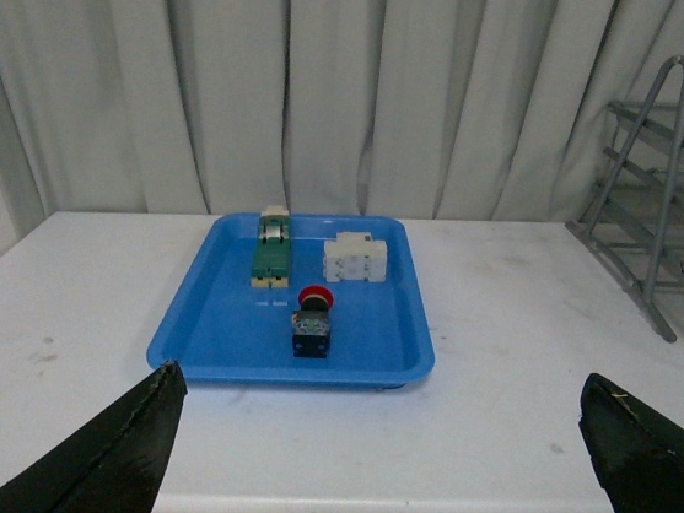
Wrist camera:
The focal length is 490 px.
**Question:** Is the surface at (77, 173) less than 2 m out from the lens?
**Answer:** yes

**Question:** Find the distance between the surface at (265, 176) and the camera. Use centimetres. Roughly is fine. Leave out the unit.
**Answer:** 71

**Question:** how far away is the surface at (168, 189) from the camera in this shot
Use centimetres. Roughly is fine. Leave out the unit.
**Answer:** 72

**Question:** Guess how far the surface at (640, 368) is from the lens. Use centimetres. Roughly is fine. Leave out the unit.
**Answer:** 48

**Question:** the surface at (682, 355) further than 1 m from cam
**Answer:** no

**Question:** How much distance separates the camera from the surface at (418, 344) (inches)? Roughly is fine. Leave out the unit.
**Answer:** 18

